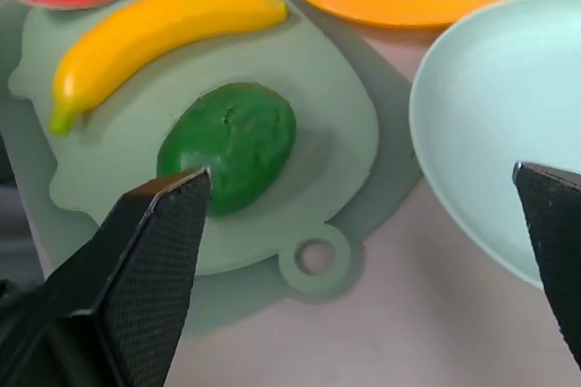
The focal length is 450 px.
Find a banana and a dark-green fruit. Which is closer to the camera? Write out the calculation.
Banana: pixel (171, 18), depth ≈ 27.4 cm
Dark-green fruit: pixel (237, 132), depth ≈ 19.5 cm
Depths: 19.5 < 27.4
Answer: dark-green fruit
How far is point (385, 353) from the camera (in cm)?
19.0
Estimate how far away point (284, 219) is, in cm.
22.4
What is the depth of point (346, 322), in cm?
19.8
